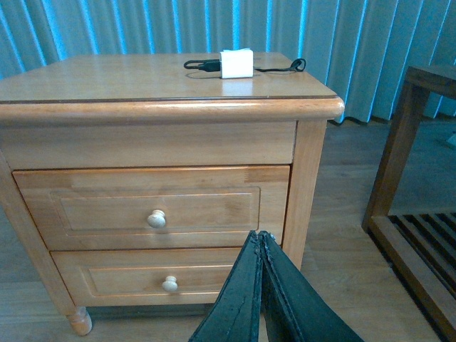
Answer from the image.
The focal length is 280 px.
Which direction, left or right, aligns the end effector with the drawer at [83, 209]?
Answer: left
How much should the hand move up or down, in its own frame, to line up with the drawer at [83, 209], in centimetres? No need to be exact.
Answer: down by 18 centimeters
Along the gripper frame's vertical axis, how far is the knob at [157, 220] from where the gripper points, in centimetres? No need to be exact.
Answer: down by 19 centimeters
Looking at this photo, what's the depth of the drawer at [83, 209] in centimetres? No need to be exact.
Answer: 41 centimeters
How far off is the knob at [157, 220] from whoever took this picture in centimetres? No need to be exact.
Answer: 40 centimeters
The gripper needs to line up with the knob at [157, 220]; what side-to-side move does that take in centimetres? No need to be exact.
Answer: left by 11 centimeters
